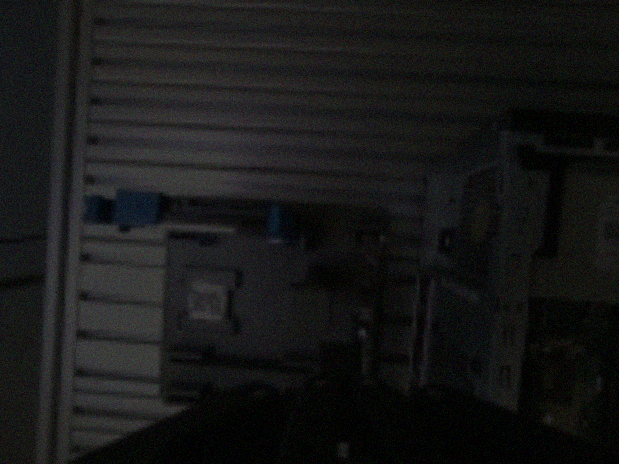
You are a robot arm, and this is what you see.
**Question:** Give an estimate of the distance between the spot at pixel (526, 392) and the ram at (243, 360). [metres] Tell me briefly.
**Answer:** That's roughly 0.240 metres.

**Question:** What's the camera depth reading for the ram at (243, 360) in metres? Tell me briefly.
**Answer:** Its depth is about 0.364 metres.

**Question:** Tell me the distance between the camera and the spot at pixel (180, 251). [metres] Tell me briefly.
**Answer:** Somewhere near 0.374 metres.

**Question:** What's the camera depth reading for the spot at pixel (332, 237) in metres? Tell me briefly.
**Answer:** It's about 0.369 metres away.

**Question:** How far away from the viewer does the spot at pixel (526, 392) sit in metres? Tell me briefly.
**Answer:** 0.220 metres from the camera.

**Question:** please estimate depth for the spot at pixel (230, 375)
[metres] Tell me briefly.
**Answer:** Around 0.371 metres.

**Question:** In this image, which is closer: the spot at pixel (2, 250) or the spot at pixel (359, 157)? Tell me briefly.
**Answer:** Closer: the spot at pixel (359, 157)

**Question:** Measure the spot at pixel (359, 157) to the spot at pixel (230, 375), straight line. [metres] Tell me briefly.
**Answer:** The distance is about 0.247 metres.

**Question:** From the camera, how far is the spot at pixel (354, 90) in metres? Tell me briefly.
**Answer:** Around 0.372 metres.

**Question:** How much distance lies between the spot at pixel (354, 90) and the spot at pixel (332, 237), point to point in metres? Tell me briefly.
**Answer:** ~0.145 metres

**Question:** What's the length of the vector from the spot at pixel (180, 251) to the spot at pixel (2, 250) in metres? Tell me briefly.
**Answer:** I get 1.216 metres.

